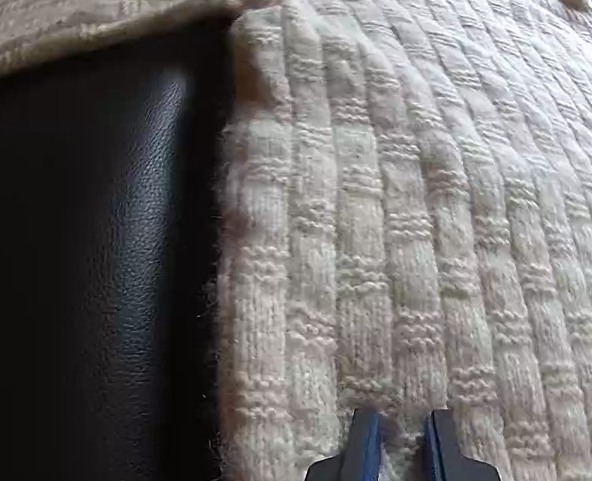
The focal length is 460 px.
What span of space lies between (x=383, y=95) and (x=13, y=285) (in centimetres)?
15.5

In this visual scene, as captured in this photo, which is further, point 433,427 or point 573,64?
point 573,64

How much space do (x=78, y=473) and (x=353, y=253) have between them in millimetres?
106

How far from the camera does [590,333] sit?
0.13 metres

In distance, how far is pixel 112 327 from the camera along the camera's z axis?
5.17 inches

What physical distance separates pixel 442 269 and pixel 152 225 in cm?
9.7

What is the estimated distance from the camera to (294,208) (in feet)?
0.48

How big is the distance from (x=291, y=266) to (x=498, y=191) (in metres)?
0.08

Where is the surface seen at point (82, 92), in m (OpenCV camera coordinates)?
(-0.099, -0.067, 0.185)

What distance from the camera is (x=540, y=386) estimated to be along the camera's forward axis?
120mm

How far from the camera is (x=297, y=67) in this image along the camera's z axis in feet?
0.60

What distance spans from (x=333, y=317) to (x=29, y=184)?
0.13m

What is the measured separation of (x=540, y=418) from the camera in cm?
11.4

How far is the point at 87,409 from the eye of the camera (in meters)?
0.12

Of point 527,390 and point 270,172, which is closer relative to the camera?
point 527,390

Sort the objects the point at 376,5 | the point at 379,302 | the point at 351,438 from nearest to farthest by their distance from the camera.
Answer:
the point at 351,438, the point at 379,302, the point at 376,5

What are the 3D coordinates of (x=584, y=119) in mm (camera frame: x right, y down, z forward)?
(149, -71, 205)

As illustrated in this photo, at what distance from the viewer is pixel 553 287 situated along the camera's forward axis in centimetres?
14.0

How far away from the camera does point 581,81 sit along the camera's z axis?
0.756 feet

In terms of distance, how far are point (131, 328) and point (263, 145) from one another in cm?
7.5

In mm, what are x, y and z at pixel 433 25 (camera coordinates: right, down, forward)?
(69, -122, 227)

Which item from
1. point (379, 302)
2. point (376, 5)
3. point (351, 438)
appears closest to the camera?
point (351, 438)

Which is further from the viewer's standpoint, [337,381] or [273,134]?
[273,134]
